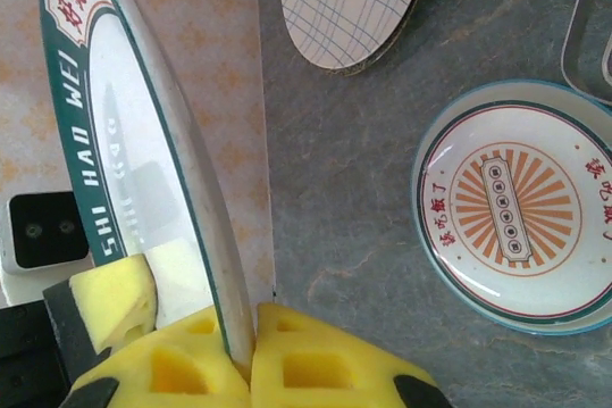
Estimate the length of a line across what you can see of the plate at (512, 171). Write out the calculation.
True size ≈ 20.0 cm
Edge pixels: (512, 82), (512, 326)
Size in pixels = 326 − 82 = 244 px
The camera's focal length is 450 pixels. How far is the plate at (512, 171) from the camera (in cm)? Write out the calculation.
Distance from the camera = focal length × true size ÷ size in pixels = 450 × 20.0 ÷ 244 = 36.9 cm
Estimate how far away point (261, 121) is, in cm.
83.3
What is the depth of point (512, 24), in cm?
37.2
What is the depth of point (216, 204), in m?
0.07
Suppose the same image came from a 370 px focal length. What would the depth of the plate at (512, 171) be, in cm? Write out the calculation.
Distance from the camera = focal length × true size ÷ size in pixels = 370 × 20.0 ÷ 244 = 30.3 cm
